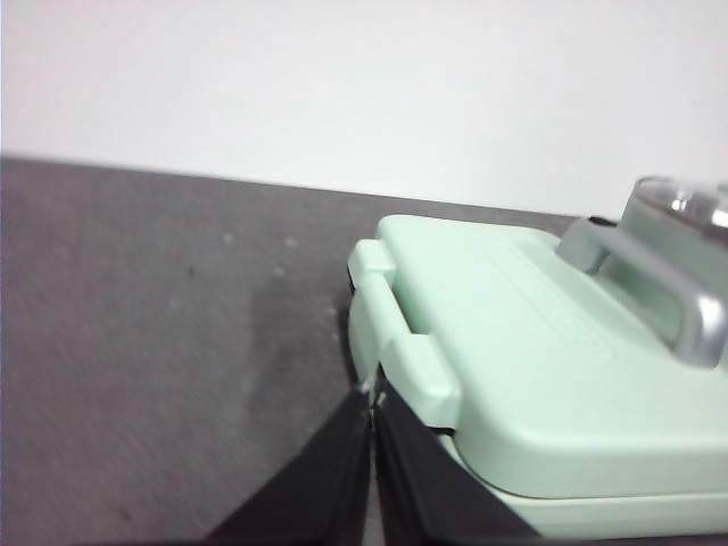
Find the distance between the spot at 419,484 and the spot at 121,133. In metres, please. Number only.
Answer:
0.67
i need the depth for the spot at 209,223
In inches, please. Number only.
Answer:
21
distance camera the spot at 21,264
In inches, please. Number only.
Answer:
16
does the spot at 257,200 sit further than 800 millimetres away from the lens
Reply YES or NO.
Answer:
NO
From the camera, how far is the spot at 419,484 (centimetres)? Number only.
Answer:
8
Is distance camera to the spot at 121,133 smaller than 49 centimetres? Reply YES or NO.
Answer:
NO
